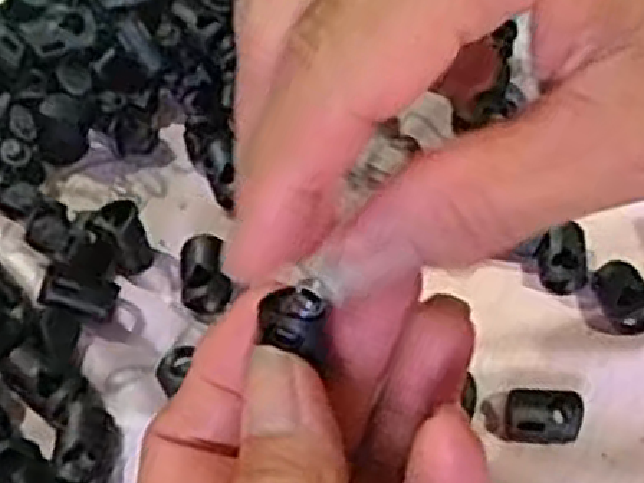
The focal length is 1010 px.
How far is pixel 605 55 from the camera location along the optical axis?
0.176m

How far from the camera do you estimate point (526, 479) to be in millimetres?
257

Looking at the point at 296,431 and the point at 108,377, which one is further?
the point at 108,377

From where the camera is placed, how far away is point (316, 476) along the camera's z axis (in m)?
0.187

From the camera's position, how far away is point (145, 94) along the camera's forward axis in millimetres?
313

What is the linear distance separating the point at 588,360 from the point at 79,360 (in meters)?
0.137

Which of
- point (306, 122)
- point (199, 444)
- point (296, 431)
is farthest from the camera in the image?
point (199, 444)

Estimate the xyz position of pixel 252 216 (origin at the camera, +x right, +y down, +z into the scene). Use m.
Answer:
(-0.012, -0.004, 0.182)

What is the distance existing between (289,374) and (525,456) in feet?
0.303

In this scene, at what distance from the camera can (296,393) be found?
194mm

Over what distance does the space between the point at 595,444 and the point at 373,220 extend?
0.374ft

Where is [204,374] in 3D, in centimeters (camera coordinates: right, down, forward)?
(-2.5, 2.8, 21.6)

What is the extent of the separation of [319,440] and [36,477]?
10.0 centimetres

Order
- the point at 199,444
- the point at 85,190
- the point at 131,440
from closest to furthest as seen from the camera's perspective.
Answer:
1. the point at 199,444
2. the point at 131,440
3. the point at 85,190

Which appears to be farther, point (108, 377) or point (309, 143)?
point (108, 377)

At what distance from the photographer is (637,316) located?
0.273m

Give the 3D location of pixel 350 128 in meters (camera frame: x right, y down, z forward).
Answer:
(0.005, -0.019, 0.171)

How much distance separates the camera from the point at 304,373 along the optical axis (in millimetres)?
197

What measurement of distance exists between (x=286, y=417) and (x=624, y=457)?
0.357ft

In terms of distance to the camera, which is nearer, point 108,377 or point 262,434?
point 262,434

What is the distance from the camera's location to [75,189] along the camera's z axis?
309 millimetres

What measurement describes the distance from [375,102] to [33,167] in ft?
0.556

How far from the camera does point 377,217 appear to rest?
0.601 feet
